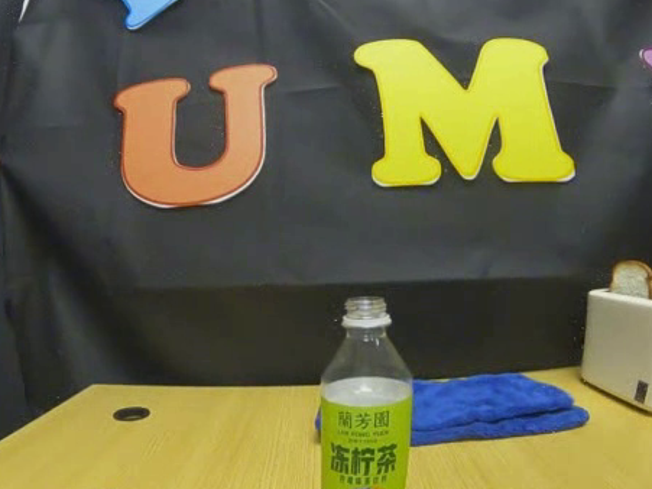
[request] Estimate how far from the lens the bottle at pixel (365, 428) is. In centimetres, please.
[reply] 26.9 cm
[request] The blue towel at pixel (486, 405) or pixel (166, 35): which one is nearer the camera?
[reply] the blue towel at pixel (486, 405)
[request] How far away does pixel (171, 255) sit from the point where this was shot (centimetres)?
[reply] 77.4 cm
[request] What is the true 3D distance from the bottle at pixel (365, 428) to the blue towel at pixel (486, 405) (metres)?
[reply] 0.341 m
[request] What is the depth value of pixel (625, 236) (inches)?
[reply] 29.6 in
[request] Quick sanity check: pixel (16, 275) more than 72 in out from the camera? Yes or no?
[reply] no
